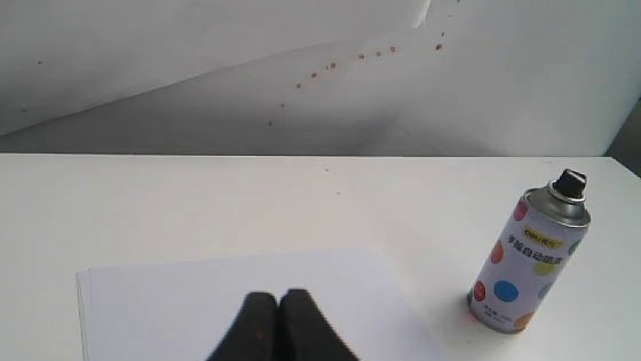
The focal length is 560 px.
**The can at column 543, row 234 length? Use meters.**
0.163 m

